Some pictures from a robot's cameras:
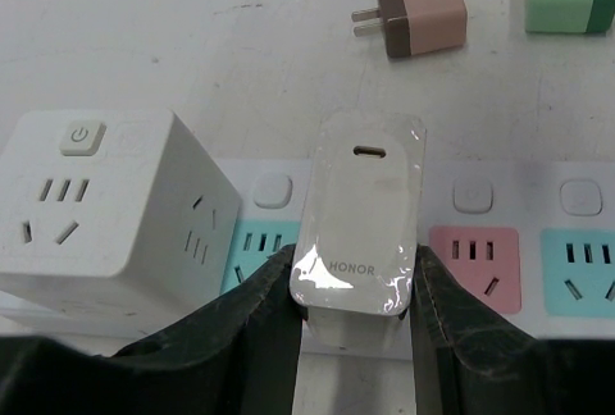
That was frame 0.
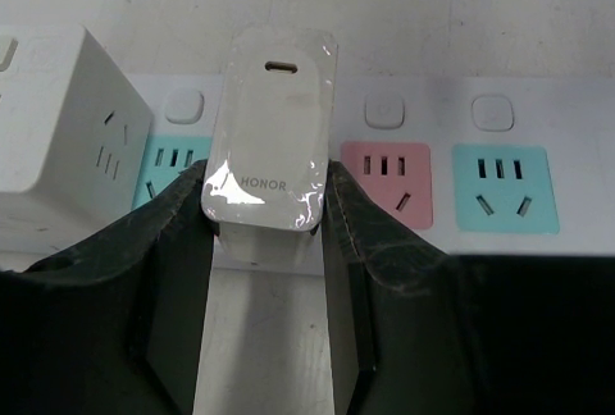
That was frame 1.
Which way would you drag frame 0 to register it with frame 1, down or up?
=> Up.
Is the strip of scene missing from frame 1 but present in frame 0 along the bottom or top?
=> Top.
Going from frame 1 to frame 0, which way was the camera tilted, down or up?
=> Up.
